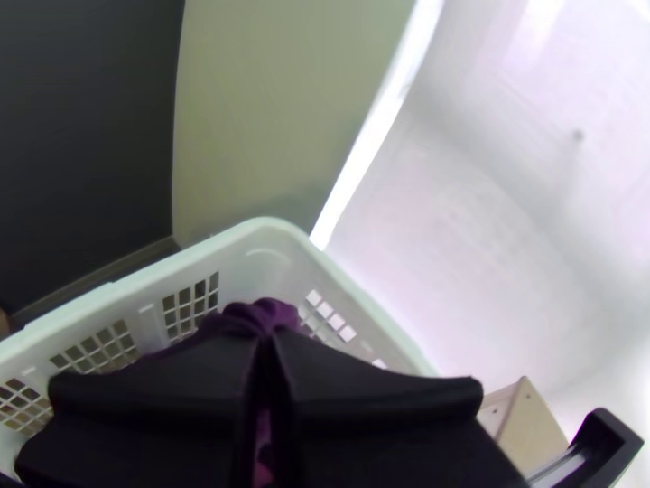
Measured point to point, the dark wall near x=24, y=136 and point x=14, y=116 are 6.6 centimetres apart.
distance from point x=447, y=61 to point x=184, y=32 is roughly 61.8 centimetres
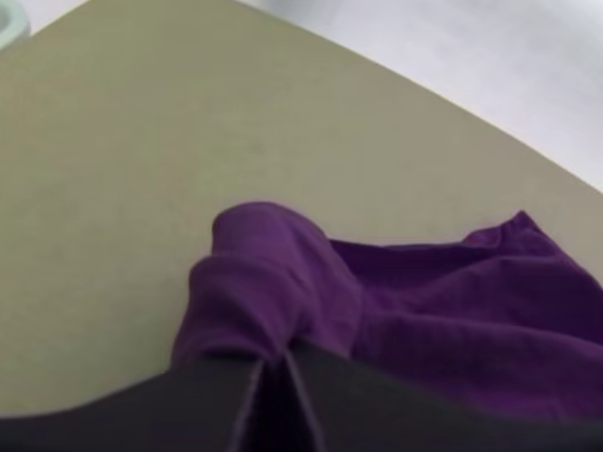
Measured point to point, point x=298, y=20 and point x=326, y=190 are 29.8 centimetres apart.
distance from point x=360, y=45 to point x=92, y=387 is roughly 46.4 centimetres
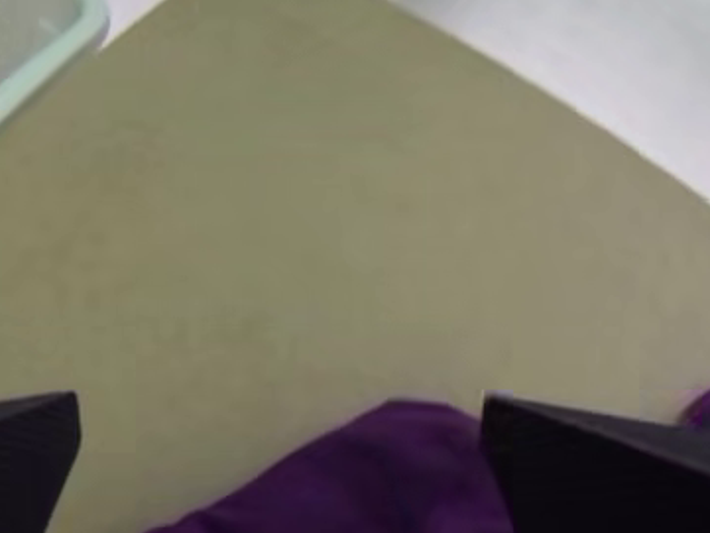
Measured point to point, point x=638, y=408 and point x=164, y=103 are 30.1 centimetres apart.
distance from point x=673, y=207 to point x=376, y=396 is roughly 30.9 centimetres
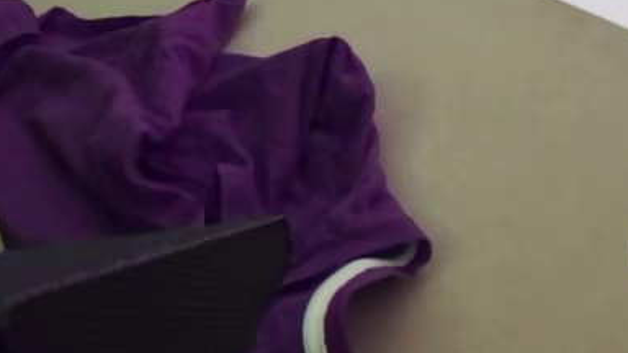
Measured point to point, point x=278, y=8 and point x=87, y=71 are 16.6 centimetres apart.
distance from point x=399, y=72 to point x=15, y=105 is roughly 30.1 centimetres
